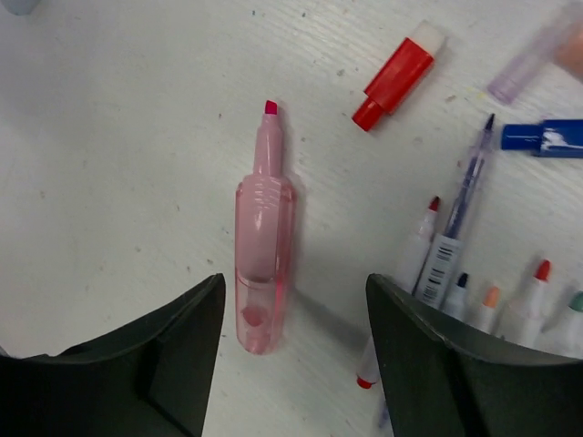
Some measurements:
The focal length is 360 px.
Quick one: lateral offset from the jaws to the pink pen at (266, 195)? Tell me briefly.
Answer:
From here, 1.3 cm left.
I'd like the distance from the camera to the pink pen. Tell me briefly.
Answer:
Looks like 15.7 cm.
